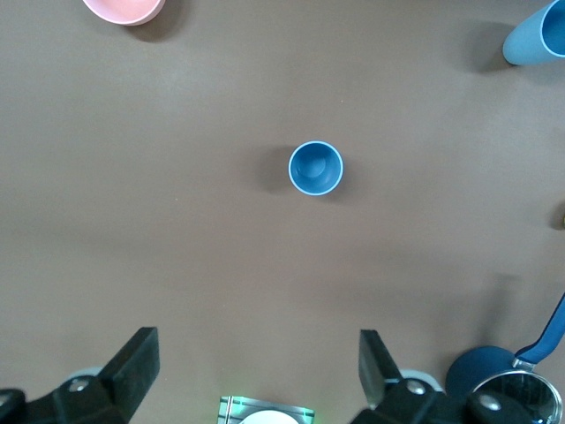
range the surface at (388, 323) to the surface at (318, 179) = 31.7 cm.
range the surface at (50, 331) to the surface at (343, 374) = 59.8 cm.
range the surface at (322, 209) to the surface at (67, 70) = 49.8 cm.
